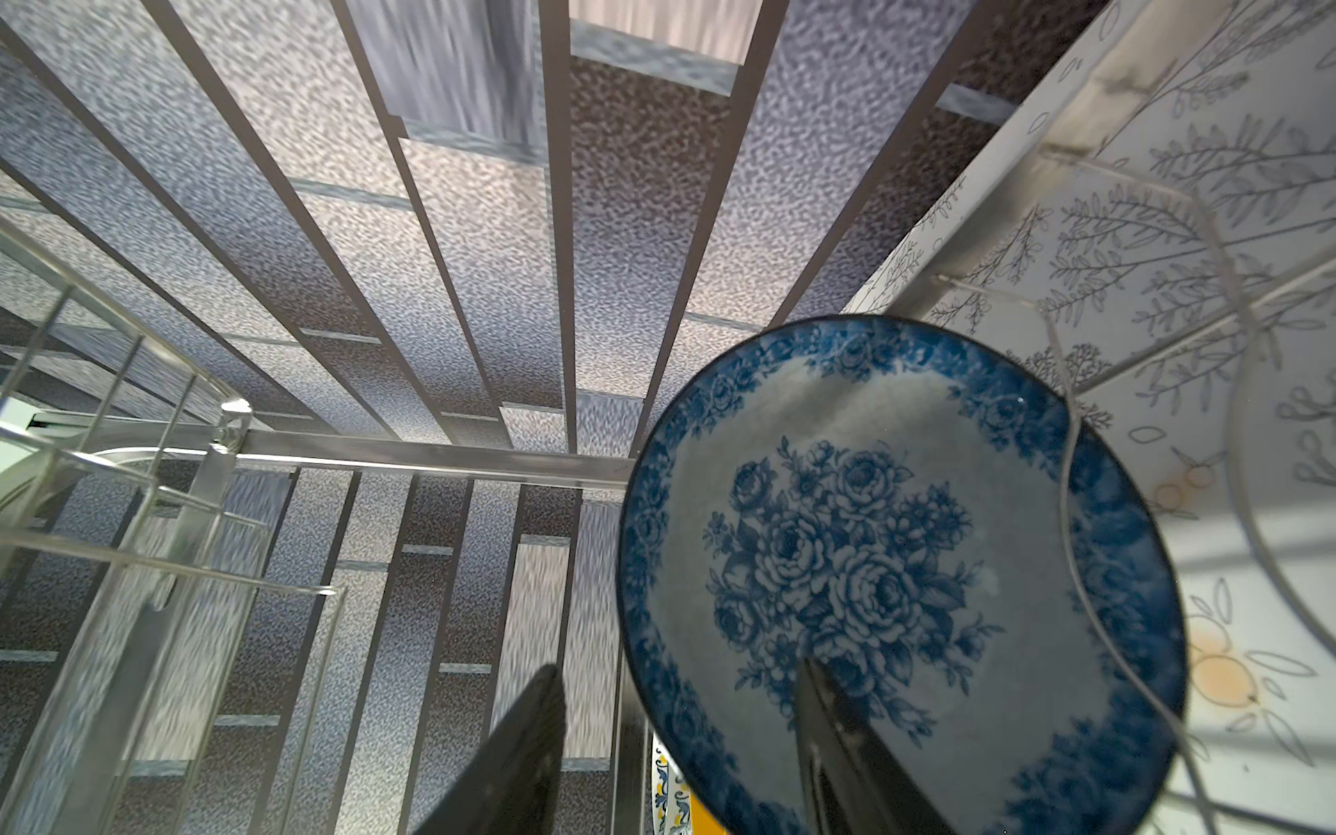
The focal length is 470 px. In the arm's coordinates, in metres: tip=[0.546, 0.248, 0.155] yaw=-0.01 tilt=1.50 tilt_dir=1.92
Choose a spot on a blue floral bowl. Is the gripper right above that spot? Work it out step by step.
Blue floral bowl: at (897, 450)
Spot straight below the gripper: (1012, 711)
Error right in the picture ≈ 0.010 m (measured parallel to the ground, though from here the point appears left of the landing spot)
Error up in the picture ≈ 0.059 m
Picture right, in the arm's axes = (cos(yaw), sin(yaw)) = (cos(-0.01), sin(-0.01)) = (1.000, -0.010)
Picture up, in the arm's axes = (-sin(yaw), cos(yaw)) = (0.010, 1.000)
Move = error right × picture right + error up × picture up = 0.010 × (1.000, -0.010) + 0.059 × (0.010, 1.000) = (0.011, 0.059) m
Goal = tip + move = (0.546, 0.248) + (0.011, 0.059) = (0.557, 0.307) m
Length of the move = √(0.011² + 0.059²) = 0.060 m
Lined up (within 0.02 m)? 0.060 ≥ 0.02, so no
